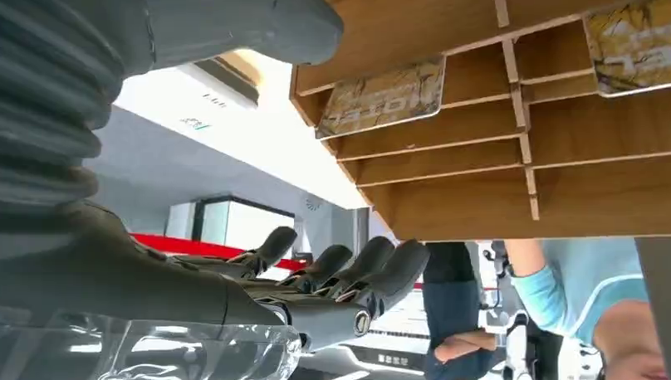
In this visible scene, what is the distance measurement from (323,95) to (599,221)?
177mm

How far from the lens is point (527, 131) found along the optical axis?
179 millimetres

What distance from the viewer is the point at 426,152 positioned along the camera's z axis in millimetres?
219

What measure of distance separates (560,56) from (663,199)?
0.118 m

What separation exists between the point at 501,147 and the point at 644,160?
90mm

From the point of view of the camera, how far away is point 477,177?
0.250m

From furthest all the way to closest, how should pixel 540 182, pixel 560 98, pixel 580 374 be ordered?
pixel 580 374 > pixel 540 182 > pixel 560 98

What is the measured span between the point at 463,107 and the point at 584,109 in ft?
0.201

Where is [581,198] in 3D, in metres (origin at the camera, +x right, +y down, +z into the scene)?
(0.150, 0.005, 0.215)

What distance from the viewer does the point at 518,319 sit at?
1710 millimetres

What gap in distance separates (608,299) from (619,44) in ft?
2.695

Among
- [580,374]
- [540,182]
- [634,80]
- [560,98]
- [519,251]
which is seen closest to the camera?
[634,80]

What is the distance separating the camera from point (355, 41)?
7.22 inches

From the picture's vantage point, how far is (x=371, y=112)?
6.00 inches

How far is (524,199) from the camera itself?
0.757 feet

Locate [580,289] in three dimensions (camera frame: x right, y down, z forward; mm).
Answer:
(529, 216, 757)

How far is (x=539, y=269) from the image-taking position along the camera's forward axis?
0.754 meters

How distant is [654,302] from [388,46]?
271mm

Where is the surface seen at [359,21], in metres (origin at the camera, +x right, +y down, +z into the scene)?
(0.013, -0.087, 0.186)

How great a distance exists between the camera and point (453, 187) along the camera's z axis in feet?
0.840

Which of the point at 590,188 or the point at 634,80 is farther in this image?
the point at 590,188

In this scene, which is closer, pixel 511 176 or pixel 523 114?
pixel 523 114

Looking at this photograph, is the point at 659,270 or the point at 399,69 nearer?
the point at 399,69
